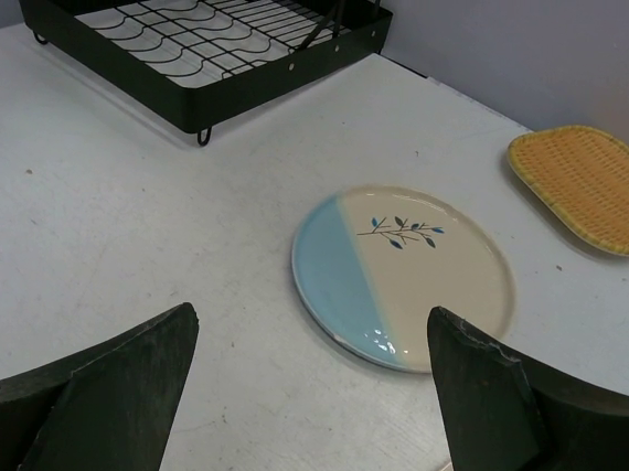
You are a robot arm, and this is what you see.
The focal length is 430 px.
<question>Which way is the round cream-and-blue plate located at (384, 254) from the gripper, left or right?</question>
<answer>right</answer>
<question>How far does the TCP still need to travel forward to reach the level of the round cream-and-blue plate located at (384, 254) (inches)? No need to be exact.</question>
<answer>7</answer>
